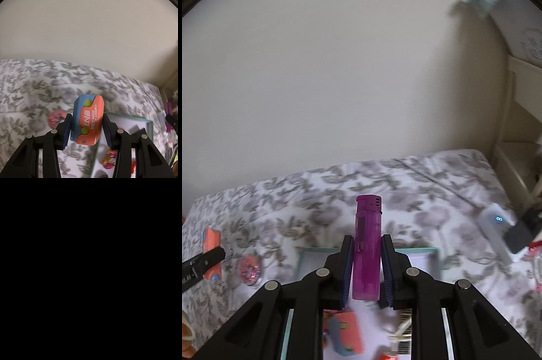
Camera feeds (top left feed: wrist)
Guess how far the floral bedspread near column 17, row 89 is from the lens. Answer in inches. Approximately 10.8 inches.
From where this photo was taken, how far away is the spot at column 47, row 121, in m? Approximately 0.234 metres.
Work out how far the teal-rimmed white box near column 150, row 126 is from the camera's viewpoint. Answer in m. Approximately 0.260 metres.
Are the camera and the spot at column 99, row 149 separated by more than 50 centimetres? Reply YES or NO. NO.
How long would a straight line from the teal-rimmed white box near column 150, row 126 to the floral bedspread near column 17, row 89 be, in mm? Approximately 599 millimetres.
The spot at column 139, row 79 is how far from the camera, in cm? Approximately 45.5 centimetres.
